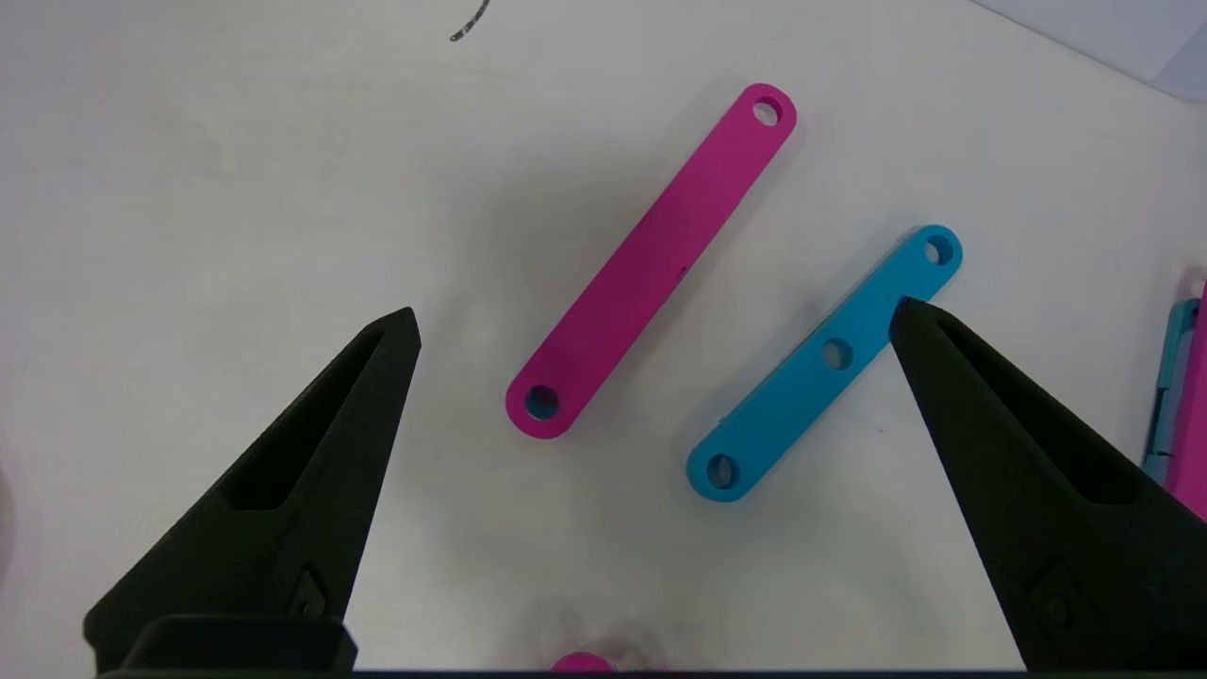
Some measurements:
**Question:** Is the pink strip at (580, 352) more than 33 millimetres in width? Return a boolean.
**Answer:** false

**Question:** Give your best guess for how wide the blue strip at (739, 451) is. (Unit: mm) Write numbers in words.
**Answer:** eighteen millimetres

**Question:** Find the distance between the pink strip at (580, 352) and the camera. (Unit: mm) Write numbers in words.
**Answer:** one hundred sixty-seven millimetres

